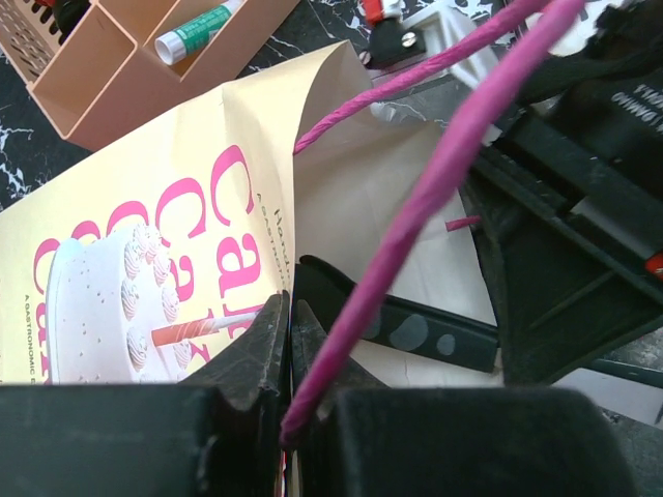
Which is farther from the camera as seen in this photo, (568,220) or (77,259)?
(77,259)

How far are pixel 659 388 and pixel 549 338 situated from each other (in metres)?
0.102

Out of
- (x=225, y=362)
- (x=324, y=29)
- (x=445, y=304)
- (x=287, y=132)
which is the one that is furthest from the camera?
(x=324, y=29)

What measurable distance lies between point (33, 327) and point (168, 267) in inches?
3.77

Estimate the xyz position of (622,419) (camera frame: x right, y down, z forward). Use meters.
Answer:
(0.151, 0.090, 0.243)

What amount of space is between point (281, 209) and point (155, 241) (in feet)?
0.217

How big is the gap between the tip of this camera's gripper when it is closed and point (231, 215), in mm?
39

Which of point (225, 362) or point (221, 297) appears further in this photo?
point (221, 297)

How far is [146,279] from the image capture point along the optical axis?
0.175 meters

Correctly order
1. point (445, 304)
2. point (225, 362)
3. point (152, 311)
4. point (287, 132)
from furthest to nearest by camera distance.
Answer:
point (445, 304) > point (152, 311) > point (287, 132) > point (225, 362)

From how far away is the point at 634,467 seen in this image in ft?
0.781

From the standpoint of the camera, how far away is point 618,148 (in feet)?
0.504

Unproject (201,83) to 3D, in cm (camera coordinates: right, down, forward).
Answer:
(-10.1, -12.8, 33.9)

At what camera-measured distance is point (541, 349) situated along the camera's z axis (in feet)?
0.626

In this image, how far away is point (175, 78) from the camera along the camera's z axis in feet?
1.049

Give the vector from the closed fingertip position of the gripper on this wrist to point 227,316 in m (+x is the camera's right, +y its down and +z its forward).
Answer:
(-0.022, 0.004, 0.006)

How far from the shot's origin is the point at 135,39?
0.282 m

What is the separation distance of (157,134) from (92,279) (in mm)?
70

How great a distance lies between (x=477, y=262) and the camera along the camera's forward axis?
26.7 centimetres

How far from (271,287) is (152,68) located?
233mm

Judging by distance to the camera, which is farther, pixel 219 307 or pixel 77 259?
pixel 77 259

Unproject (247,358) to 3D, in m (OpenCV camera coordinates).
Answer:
(-0.018, 0.023, 0.092)

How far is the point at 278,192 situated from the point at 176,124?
68 millimetres

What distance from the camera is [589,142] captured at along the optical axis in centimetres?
15.7

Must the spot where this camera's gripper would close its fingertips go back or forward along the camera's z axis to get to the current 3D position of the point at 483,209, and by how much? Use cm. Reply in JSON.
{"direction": "forward", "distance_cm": 3.0}

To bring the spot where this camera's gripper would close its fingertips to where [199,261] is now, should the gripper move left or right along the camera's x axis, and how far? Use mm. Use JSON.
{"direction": "left", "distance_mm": 35}

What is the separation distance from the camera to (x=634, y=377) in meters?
0.244
